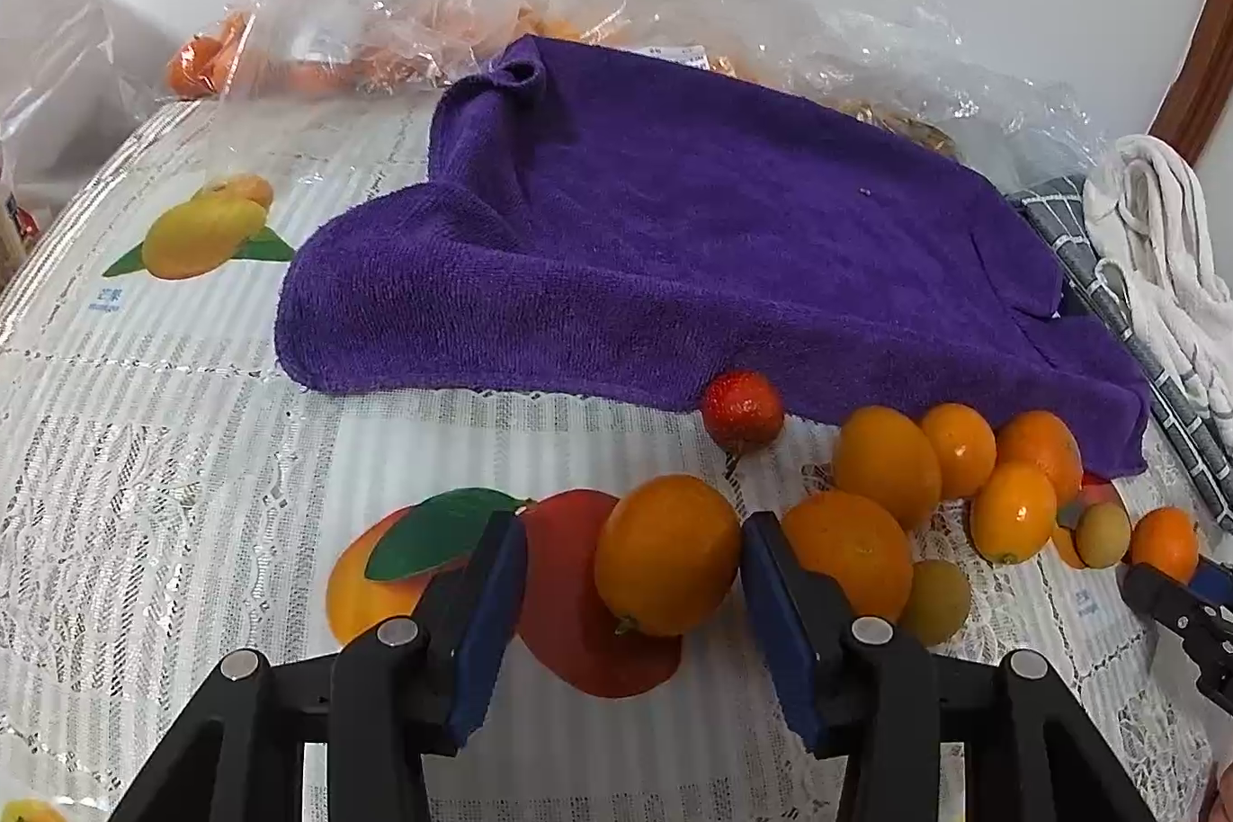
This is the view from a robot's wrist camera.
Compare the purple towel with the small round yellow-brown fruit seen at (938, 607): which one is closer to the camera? The small round yellow-brown fruit.
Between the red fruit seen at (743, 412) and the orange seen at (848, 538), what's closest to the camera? The orange.
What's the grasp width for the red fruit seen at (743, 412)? 2.2 centimetres.
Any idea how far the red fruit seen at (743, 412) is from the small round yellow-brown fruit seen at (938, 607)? 7.6 centimetres.
